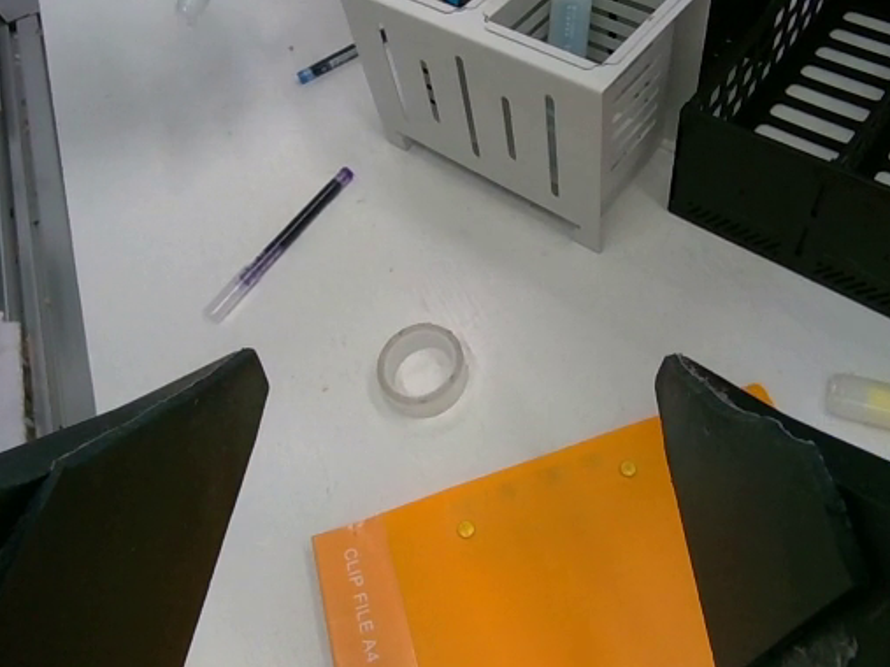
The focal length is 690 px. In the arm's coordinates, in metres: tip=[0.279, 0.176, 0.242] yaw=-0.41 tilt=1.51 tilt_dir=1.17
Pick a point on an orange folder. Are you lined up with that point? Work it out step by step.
Orange folder: pixel (532, 583)
Spot straight below the gripper: (521, 592)
Gap right in the image ≈ 0.006 m
Gap up in the image ≈ 0.004 m
Image right, in the arm's axes = (cos(yaw), sin(yaw)) = (cos(-0.41), sin(-0.41)) = (0.917, -0.399)
Image up, in the arm's axes = (-sin(yaw), cos(yaw)) = (0.399, 0.917)
Move = gap right × image right + gap up × image up = 0.006 × (0.917, -0.399) + 0.004 × (0.399, 0.917) = (0.007, 0.001) m
New position = tip + move = (0.279, 0.176) + (0.007, 0.001) = (0.286, 0.177) m
Distance to move = √(0.007² + 0.001²) = 0.007 m
Lined up (within 0.02 m)? 0.007 < 0.02, so yes
